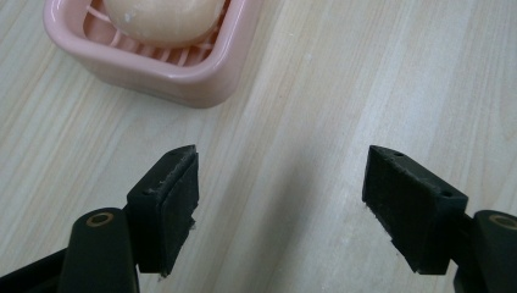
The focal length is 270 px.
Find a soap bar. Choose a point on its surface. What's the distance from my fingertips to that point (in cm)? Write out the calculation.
Where the fingertips would meet: pixel (281, 164), depth ≈ 11.4 cm
Soap bar: pixel (170, 23), depth ≈ 11.0 cm
Forward = object depth − fingertip depth = 11.0 − 11.4 = -0.4 cm
Right of the fingertips ≈ -4.6 cm
Down from the fingertips ≈ -5.9 cm
Distance = √(forward² + right² + down²) = √((-0.4)² + (-4.6)² + (-5.9)²) = 7.5 cm
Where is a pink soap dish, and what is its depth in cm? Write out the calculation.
Pixel: (189, 76)
Edge pixels: (71, 53), (246, 53)
Apparent size = 246 − 71 = 175 px
True size ≈ 7.9 cm
Distance from the camera = focal length × true size / apparent size = 270 × 7.9 / 175 = 12.2 cm
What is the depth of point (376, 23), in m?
0.152
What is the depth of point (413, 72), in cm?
14.8
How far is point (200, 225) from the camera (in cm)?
13.4
